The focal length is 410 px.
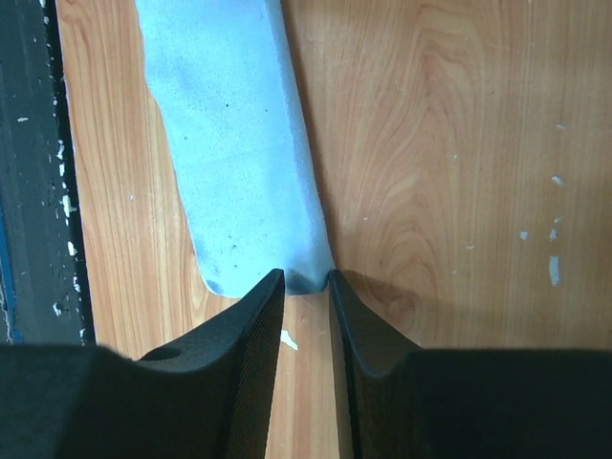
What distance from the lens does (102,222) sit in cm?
20.6

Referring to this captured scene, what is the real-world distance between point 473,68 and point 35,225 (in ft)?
0.765

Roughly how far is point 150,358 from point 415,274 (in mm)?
92

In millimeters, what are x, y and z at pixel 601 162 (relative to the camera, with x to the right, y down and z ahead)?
(81, -18, 108)

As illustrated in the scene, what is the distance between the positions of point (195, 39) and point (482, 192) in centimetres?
12.1

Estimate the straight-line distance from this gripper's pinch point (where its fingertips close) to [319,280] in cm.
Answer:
0.5

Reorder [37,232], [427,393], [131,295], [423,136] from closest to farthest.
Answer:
[427,393] < [423,136] < [131,295] < [37,232]

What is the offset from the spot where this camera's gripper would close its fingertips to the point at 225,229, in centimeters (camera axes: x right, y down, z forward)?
(-3.3, -1.9, 2.1)

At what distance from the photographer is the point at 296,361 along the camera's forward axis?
0.551 feet

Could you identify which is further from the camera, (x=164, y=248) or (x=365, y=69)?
(x=164, y=248)

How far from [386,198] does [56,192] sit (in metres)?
0.177

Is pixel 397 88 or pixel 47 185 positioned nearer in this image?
pixel 397 88

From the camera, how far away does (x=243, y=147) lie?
6.23 inches

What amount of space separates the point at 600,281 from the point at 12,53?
0.273 m

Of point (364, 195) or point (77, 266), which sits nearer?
point (364, 195)

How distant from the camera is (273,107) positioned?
0.487ft

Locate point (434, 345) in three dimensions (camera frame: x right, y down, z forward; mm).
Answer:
(44, 40, 140)

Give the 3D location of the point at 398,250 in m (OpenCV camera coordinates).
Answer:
(0.032, 0.007, 0.139)

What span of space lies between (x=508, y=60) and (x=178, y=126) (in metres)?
0.124

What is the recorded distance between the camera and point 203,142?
0.167 meters

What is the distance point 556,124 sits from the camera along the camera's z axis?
0.111 meters

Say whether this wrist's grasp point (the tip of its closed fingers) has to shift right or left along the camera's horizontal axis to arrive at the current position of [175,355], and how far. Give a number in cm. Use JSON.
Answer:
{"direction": "left", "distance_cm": 2.3}

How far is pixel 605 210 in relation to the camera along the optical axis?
11.0cm

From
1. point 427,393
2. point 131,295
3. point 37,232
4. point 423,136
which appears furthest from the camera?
point 37,232

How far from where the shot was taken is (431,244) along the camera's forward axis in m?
0.134

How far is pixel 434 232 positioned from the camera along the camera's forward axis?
133 millimetres

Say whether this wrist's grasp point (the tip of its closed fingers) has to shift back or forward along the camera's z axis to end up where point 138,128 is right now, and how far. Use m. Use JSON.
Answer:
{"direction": "forward", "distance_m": 0.034}
